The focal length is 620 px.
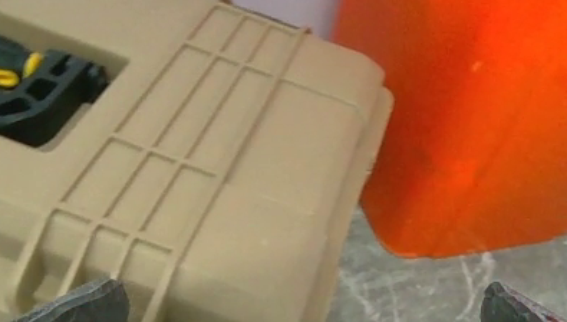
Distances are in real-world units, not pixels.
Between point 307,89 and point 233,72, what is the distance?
0.042m

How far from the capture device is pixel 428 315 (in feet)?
1.697

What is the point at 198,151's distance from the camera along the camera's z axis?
0.976 feet

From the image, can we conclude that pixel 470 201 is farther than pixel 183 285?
Yes

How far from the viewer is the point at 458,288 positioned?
1.785ft

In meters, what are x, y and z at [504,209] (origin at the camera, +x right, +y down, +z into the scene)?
(0.194, 0.042, 0.528)

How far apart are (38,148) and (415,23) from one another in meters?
0.290

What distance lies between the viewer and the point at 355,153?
1.110 ft

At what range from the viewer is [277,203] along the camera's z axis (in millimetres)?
286

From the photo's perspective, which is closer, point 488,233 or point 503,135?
point 503,135

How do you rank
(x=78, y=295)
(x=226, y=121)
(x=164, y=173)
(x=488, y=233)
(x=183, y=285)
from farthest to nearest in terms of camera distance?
(x=488, y=233)
(x=226, y=121)
(x=164, y=173)
(x=183, y=285)
(x=78, y=295)

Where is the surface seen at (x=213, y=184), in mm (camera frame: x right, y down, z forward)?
(-31, 11, 282)

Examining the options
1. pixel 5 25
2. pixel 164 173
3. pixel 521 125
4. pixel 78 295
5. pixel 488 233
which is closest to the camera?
pixel 78 295

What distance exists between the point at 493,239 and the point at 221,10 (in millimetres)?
337

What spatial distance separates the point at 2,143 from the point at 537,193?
0.424 m

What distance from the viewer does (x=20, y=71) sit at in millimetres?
319

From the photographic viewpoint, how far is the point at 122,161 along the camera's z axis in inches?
11.19

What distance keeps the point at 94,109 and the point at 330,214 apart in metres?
0.123

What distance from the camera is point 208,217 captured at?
271 mm

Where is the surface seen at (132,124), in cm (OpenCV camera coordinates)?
(-7.1, -1.7, 30.2)

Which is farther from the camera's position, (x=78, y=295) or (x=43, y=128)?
(x=43, y=128)

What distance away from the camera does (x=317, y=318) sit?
27.5 cm

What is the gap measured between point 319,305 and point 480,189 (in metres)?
0.257
